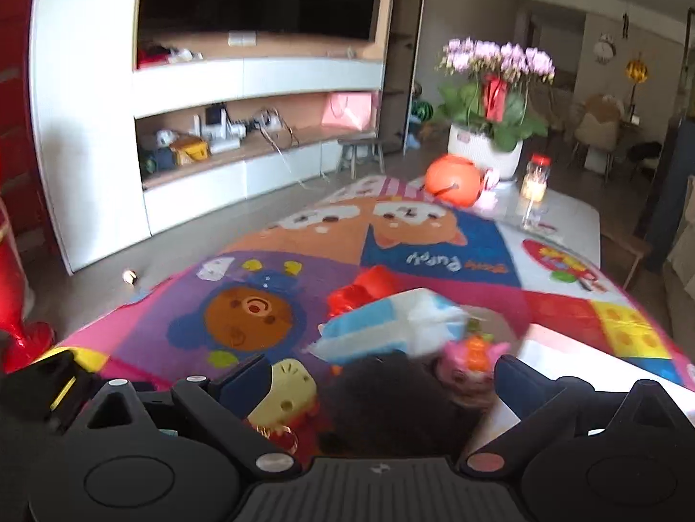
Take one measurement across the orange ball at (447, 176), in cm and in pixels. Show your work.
True size ≈ 15.1 cm
Opposite edges: (427, 167), (481, 192)
Size in the image = √((481 - 427)² + (192 - 167)²) = 60 px
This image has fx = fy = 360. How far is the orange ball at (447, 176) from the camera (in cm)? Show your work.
Distance from the camera = focal length × true size / size in the image = 360 × 15.1 / 60 = 90.6 cm
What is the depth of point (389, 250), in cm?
43.6
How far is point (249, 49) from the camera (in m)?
1.55
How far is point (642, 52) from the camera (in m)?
3.12
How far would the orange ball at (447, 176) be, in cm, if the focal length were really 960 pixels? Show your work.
Distance from the camera = focal length × true size / size in the image = 960 × 15.1 / 60 = 241.6 cm
